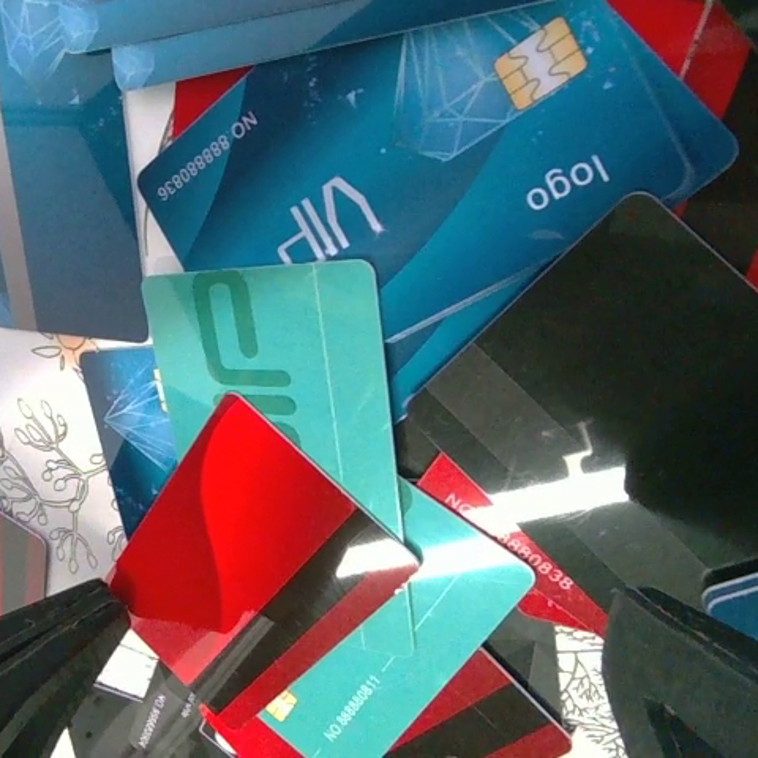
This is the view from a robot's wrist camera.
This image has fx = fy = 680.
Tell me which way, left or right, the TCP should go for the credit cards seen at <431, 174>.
Right for the credit cards seen at <431, 174>.

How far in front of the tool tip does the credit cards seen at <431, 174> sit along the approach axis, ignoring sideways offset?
I'd say 0.044 metres.

